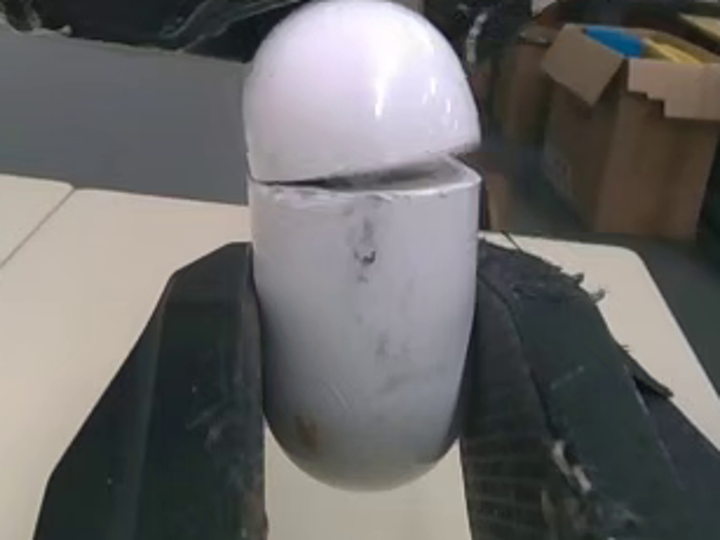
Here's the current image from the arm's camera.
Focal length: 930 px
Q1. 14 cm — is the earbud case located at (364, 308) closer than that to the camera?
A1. yes

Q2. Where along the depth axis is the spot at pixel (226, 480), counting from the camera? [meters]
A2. about 0.063 m

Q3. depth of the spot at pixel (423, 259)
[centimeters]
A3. about 7.6 cm

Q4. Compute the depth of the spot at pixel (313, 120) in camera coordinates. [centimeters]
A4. about 7.6 cm

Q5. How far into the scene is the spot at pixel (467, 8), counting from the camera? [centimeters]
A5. about 13.8 cm

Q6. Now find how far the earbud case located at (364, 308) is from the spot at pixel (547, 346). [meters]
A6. about 0.015 m

